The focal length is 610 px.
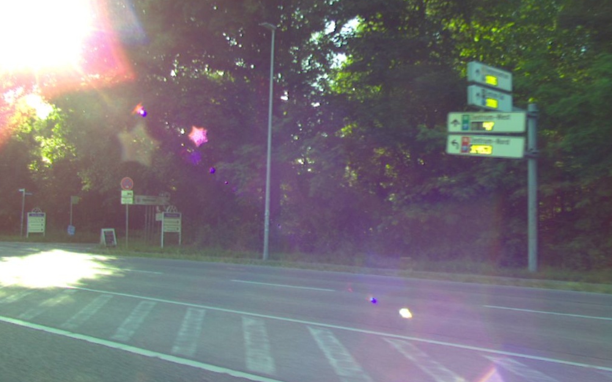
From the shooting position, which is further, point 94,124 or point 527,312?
point 94,124

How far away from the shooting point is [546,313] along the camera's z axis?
9678 millimetres

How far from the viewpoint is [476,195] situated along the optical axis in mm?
19251

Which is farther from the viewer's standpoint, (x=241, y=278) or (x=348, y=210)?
(x=348, y=210)

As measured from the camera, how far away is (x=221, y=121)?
24.2 meters

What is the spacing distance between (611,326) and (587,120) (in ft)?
31.7

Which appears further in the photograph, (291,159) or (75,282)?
(291,159)

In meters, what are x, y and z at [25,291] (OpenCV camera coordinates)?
(-5.64, 1.97, 11.77)

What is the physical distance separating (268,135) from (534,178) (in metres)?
10.4

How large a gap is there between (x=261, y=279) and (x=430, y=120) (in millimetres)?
11538

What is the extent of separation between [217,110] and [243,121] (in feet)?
3.99

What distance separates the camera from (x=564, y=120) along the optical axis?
18569 mm

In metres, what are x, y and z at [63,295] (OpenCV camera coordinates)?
(-4.58, 1.92, 11.11)

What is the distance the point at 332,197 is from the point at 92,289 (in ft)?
35.8

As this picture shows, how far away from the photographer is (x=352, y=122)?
22.4m

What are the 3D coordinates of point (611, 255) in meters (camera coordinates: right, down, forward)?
(8.15, 1.71, 17.15)

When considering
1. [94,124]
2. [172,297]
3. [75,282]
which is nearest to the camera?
[172,297]

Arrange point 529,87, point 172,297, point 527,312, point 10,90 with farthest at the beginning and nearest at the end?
point 10,90, point 529,87, point 172,297, point 527,312

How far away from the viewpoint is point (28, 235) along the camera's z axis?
37747mm

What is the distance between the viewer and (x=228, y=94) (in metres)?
26.1

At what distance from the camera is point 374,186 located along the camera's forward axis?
2348cm

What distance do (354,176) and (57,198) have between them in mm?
26100

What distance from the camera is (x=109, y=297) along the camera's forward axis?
11.0 meters
